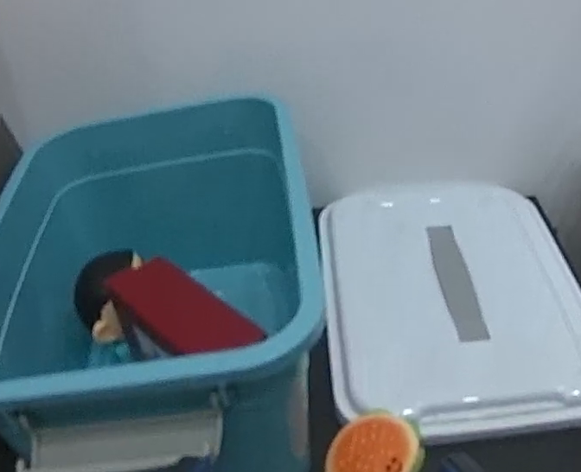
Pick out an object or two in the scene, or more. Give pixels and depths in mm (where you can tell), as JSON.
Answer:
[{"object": "plush hamburger", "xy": [372, 462], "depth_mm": 349}, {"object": "small doll", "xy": [100, 294]}, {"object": "teal storage bin", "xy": [122, 384], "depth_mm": 256}, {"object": "dark red box", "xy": [187, 307], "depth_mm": 349}]

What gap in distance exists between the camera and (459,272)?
49.3cm

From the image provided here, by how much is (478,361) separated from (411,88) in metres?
0.253

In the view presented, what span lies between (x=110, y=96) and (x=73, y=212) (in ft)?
0.402

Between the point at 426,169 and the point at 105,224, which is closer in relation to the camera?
the point at 105,224

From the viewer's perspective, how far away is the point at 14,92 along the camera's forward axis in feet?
1.782

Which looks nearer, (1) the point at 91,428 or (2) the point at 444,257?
(1) the point at 91,428

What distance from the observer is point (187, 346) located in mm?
321

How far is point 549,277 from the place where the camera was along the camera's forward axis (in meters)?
0.480

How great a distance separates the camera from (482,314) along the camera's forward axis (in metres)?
0.452

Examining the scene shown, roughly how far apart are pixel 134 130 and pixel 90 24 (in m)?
0.119

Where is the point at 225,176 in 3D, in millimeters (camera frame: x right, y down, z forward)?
(-51, -47, 500)

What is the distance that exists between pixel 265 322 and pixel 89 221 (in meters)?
0.165

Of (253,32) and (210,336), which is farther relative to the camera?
(253,32)

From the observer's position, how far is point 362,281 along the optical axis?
494 millimetres

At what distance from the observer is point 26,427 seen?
272mm

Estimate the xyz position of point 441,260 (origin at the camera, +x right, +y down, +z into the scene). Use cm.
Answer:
(12.1, 1.9, 50.6)

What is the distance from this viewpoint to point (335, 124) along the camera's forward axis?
1.869ft
